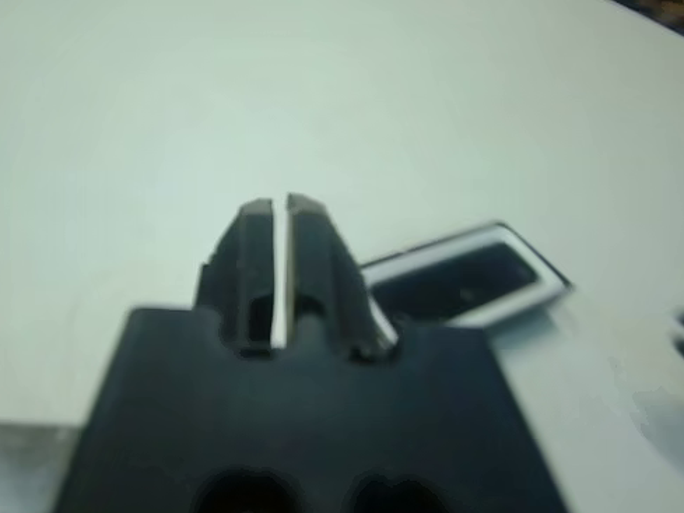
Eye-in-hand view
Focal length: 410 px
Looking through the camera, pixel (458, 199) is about 27.8 cm away.
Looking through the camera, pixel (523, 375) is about 20.2 cm away.
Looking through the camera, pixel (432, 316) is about 18.4 cm away.
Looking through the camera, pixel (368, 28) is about 45.6 cm away.
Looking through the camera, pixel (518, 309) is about 19.9 cm away.
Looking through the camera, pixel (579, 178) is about 32.5 cm away.
